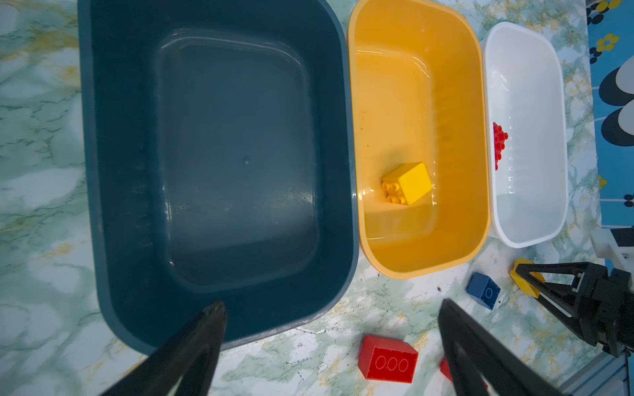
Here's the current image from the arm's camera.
Give the along-axis distance from the fingertip plane to the yellow lego at pixel [406, 184]. Tell me briefly. -> The yellow lego at pixel [406, 184]: 15.1 cm.
Give the horizontal offset in the image from the fingertips to the square blue brick. Answer in a sentence. -> I'd say 20.8 cm right.
Find the left/right offset of the yellow lego at pixel [406, 184] relative to the tips of the gripper. Tell me briefly. -> About 8.4 cm right, I think.
Along the approach axis only, how far from the fingertips to the square blue brick? Tell me briefly. -> About 14.4 cm, forward only.
